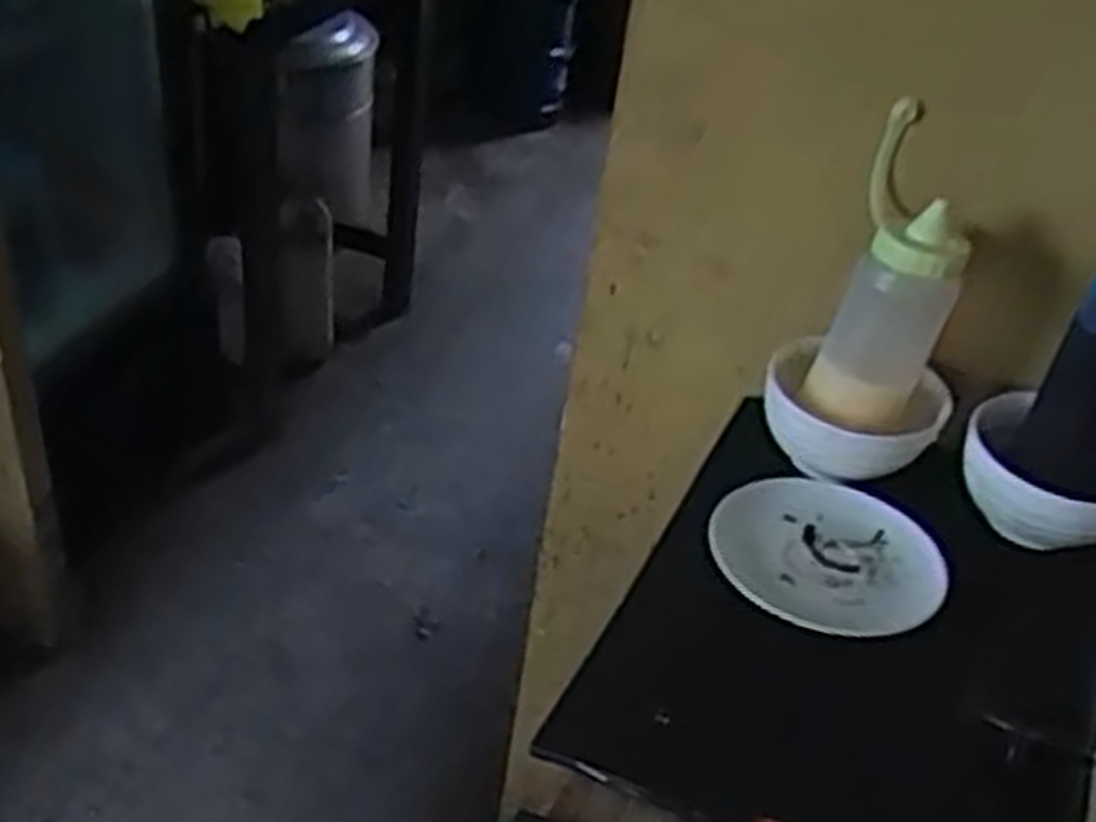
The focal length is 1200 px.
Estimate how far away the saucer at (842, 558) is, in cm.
82.2
